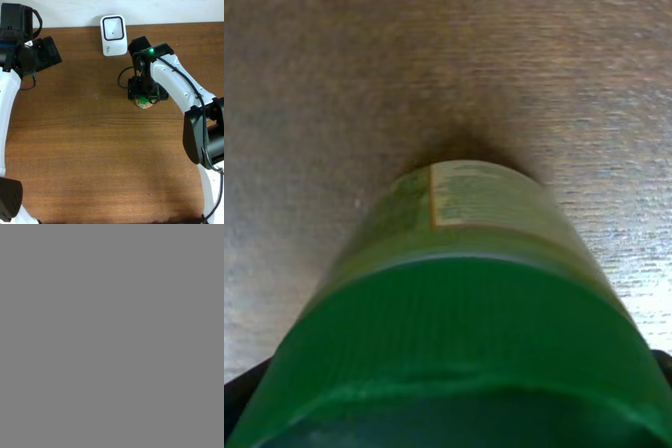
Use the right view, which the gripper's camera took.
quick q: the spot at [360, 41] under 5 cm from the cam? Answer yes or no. no
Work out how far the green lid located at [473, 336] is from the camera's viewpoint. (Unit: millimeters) 55 mm
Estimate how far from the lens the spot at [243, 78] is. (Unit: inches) 4.3 in
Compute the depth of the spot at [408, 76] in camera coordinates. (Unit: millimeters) 107 mm
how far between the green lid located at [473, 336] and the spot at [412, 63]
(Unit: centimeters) 7.8 cm
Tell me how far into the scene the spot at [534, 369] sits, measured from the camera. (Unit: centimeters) 5.1 cm
